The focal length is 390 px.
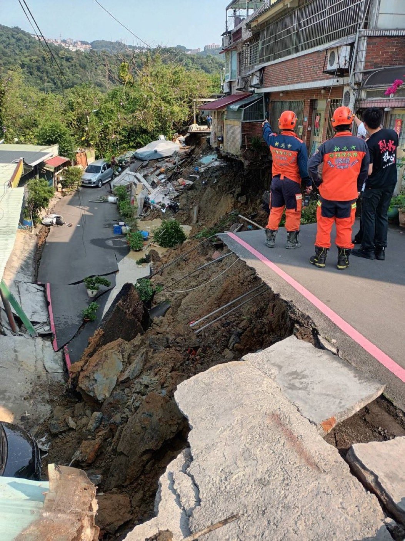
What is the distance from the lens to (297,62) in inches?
496

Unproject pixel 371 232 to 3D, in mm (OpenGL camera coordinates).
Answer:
(2564, 575, -5984)

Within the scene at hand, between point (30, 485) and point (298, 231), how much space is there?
4.96m

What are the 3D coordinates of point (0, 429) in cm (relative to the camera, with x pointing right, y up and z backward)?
(-255, -200, -496)

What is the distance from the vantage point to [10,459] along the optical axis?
181 inches

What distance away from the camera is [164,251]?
17750 mm

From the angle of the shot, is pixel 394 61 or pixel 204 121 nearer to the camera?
pixel 394 61

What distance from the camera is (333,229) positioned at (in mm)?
7379

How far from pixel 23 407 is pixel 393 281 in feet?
23.4

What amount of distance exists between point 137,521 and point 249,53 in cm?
2117

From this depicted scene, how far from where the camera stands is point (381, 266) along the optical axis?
18.8 feet

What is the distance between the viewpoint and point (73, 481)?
3.04 m

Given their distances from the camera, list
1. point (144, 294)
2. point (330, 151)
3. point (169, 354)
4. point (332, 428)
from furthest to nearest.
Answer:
point (144, 294)
point (169, 354)
point (330, 151)
point (332, 428)

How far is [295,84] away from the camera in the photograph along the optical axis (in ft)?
41.5

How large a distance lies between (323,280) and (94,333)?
18.8 ft

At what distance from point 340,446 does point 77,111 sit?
37.7m

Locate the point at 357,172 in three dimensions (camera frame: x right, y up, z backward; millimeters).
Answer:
(2096, 1329, -5328)

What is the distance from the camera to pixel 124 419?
545cm

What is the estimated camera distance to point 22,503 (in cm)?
287

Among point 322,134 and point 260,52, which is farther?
point 260,52

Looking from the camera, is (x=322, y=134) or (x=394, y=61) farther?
(x=322, y=134)

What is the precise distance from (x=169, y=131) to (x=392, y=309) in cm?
3511

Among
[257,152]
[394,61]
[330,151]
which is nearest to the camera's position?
[330,151]
